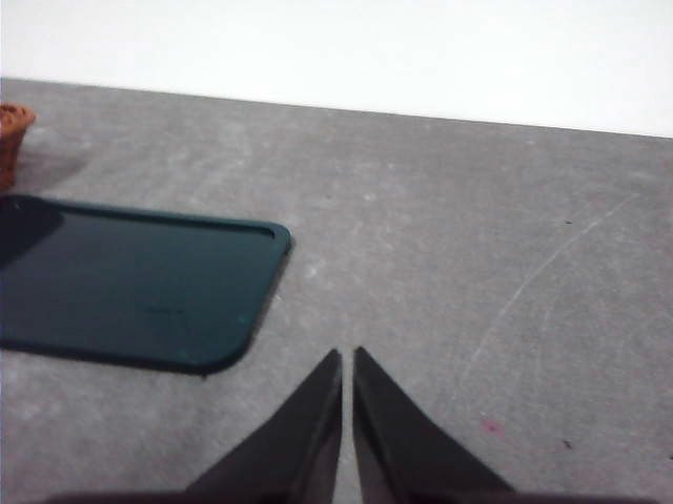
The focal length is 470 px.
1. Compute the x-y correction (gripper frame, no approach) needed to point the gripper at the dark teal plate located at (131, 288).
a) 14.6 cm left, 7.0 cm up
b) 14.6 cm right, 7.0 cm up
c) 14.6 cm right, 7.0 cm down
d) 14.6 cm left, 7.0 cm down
d
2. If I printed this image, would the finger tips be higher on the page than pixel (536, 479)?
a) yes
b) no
a
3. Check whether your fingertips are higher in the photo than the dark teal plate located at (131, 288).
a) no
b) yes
a
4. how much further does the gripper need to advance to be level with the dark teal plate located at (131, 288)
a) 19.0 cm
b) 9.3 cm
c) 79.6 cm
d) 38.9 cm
a
